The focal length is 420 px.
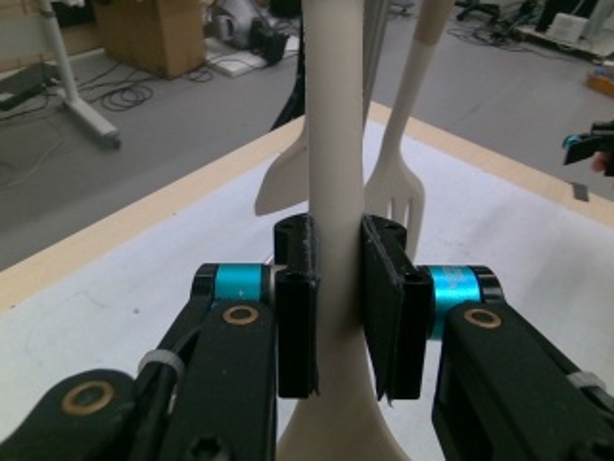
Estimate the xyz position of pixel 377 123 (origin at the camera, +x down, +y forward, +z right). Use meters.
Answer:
(-0.188, 0.738, 0.123)

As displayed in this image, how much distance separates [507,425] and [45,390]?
0.408 meters

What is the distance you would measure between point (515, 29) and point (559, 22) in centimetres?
27.8

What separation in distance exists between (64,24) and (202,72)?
2.523 ft

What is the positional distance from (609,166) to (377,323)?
1.548 feet

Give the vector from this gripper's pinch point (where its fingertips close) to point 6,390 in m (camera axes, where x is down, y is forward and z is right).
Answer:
(0.130, 0.233, -0.264)

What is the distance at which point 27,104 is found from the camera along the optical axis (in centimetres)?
192.0

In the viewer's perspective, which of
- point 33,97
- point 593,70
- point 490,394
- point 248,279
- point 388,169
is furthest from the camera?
point 593,70

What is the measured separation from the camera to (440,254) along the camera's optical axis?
514 millimetres

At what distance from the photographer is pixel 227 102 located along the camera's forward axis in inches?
82.17

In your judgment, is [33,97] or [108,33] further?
[108,33]

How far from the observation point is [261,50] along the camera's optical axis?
2.365m

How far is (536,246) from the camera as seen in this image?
0.539 metres

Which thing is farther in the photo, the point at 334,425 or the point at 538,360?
the point at 334,425

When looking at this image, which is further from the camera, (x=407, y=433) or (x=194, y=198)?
(x=194, y=198)

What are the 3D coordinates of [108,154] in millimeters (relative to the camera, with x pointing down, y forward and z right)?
(-313, 1691, -820)

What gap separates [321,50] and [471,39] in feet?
11.305

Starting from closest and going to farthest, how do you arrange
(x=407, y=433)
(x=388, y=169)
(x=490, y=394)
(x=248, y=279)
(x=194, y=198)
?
(x=490, y=394) < (x=248, y=279) < (x=388, y=169) < (x=407, y=433) < (x=194, y=198)

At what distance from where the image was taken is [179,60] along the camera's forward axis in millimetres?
2200

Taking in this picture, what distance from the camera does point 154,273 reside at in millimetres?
454

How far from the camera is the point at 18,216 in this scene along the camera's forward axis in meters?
1.401

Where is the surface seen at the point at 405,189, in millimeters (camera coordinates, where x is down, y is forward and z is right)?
(-31, 314, 74)

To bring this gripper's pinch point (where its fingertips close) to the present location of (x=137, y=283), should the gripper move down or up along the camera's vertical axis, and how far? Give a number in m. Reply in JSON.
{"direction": "down", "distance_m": 0.049}

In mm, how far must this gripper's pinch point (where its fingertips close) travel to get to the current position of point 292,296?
43

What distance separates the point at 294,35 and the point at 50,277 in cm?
243.1

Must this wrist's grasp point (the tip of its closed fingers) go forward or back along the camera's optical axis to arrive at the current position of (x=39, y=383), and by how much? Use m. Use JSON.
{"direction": "forward", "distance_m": 0.241}

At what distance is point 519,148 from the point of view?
1.965 metres
